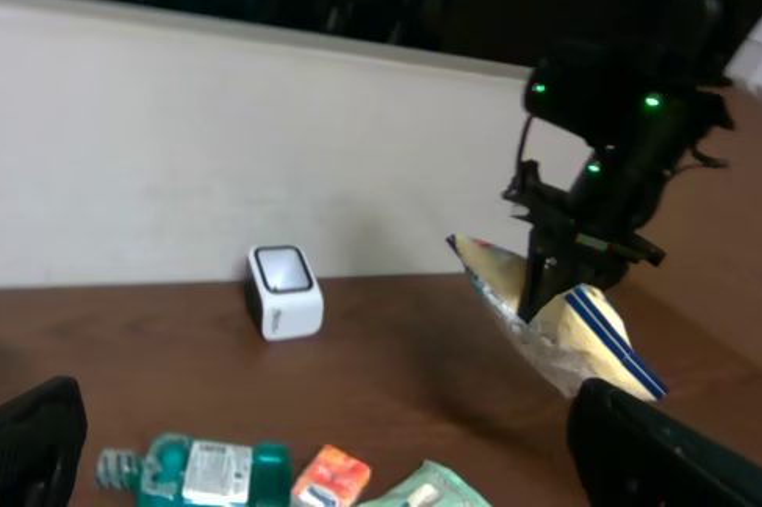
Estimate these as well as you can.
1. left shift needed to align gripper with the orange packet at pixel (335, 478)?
no
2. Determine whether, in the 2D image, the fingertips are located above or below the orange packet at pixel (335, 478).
above
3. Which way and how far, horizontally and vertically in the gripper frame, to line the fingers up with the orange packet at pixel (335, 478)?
right: 1.3 centimetres / down: 35.9 centimetres
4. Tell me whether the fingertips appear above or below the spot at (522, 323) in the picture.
below
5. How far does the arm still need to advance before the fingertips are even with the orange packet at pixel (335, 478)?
26.0 centimetres
